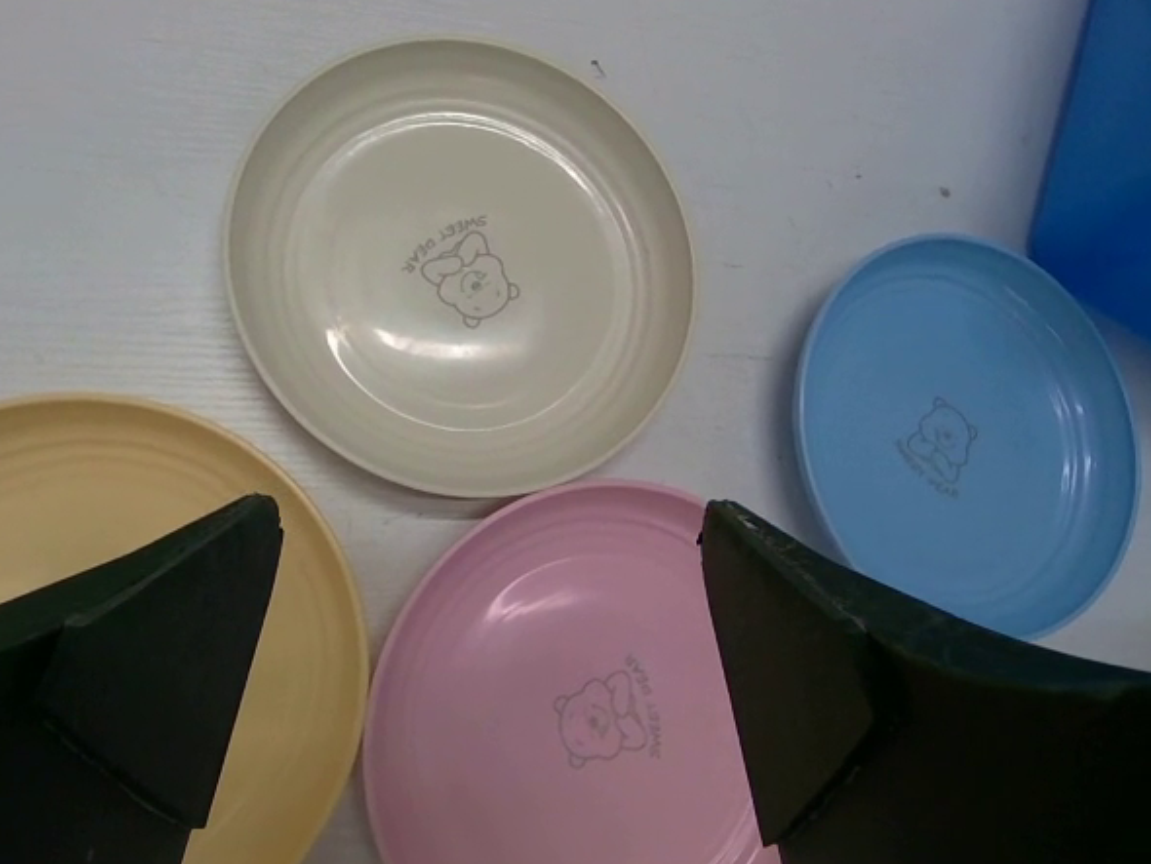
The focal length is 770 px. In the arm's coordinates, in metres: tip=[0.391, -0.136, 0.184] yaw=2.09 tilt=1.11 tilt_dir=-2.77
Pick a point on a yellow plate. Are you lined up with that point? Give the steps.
Yellow plate: pixel (36, 490)
Going straight down, the gripper lands at: (385, 555)
Error right in the image ≈ -0.129 m
Error up in the image ≈ 0.021 m
Image right, in the arm's axes = (cos(yaw), sin(yaw)) = (cos(2.09), sin(2.09)) = (-0.496, 0.868)
Image up, in the arm's axes = (-sin(yaw), cos(yaw)) = (-0.868, -0.496)
Move = error right * image right + error up * image up = -0.129 * (-0.496, 0.868) + 0.021 * (-0.868, -0.496) = (0.046, -0.122) m
Target = tip + move = (0.391, -0.136) + (0.046, -0.122) = (0.437, -0.258) m
Distance to move = sqrt(0.046^2 + (-0.122)^2) = 0.130 m
Lined up (within 0.02 m)? 0.130 >= 0.02, so no
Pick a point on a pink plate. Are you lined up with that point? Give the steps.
Pink plate: pixel (553, 749)
Going straight down, the gripper lands at: (385, 555)
Error right in the image ≈ 0.070 m
Error up in the image ≈ -0.078 m
Image right, in the arm's axes = (cos(yaw), sin(yaw)) = (cos(2.09), sin(2.09)) = (-0.496, 0.868)
Image up, in the arm's axes = (-sin(yaw), cos(yaw)) = (-0.868, -0.496)
Move = error right * image right + error up * image up = 0.070 * (-0.496, 0.868) + (-0.078) * (-0.868, -0.496) = (0.033, 0.099) m
Target = tip + move = (0.391, -0.136) + (0.033, 0.099) = (0.424, -0.037) m
Distance to move = sqrt(0.033^2 + 0.099^2) = 0.104 m
Lined up (within 0.02 m)? 0.104 >= 0.02, so no
